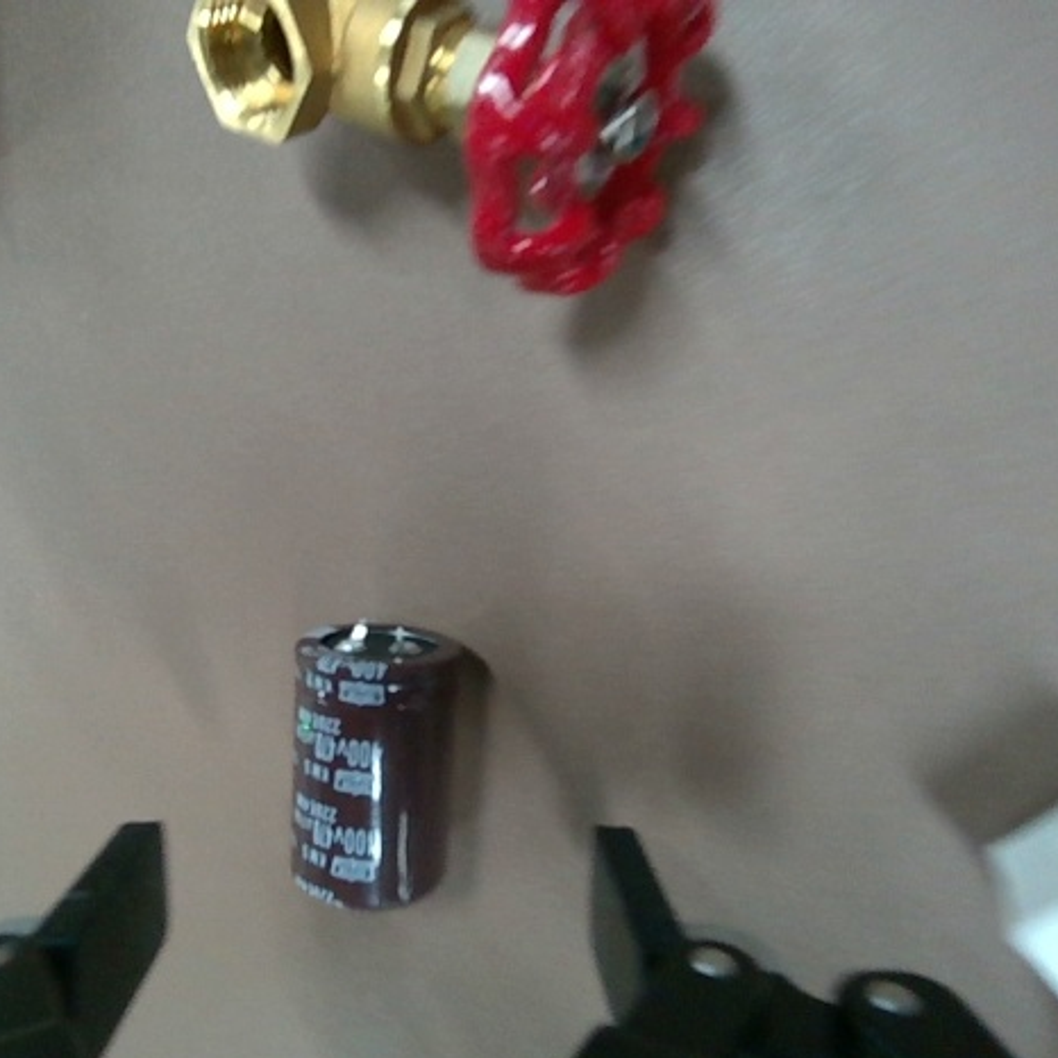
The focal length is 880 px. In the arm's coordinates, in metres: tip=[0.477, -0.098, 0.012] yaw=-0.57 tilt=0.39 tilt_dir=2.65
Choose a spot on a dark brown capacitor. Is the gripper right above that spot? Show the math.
Dark brown capacitor: pixel (373, 763)
Where the gripper would land: (376, 887)
Offset right in the picture: about 0.004 m
Offset up in the picture: about 0.027 m
Picture right, in the arm's axes = (cos(yaw), sin(yaw)) = (cos(-0.57), sin(-0.57)) = (0.842, -0.540)
Picture up, in the arm's axes = (-sin(yaw), cos(yaw)) = (0.540, 0.842)
Move = offset right * picture right + offset up * picture up = 0.004 * (0.842, -0.540) + 0.027 * (0.540, 0.842) = (0.018, 0.021) m
Goal = tip + move = (0.477, -0.098) + (0.018, 0.021) = (0.495, -0.077) m
Length of the move = sqrt(0.018^2 + 0.021^2) = 0.028 m
Lined up (within 0.02 m)? 0.028 >= 0.02, so no
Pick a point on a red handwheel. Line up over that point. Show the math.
Red handwheel: pixel (564, 132)
Where the gripper would land: (376, 887)
Offset right in the picture: about 0.043 m
Offset up in the picture: about 0.119 m
Picture right, in the arm's axes = (cos(yaw), sin(yaw)) = (cos(-0.57), sin(-0.57)) = (0.842, -0.540)
Picture up, in the arm's axes = (-sin(yaw), cos(yaw)) = (0.540, 0.842)
Move = offset right * picture right + offset up * picture up = 0.043 * (0.842, -0.540) + 0.119 * (0.540, 0.842) = (0.100, 0.077) m
Goal = tip + move = (0.477, -0.098) + (0.100, 0.077) = (0.577, -0.021) m
Length of the move = sqrt(0.100^2 + 0.077^2) = 0.126 m
Already lined up (within 0.02 m)? 0.126 >= 0.02, so no
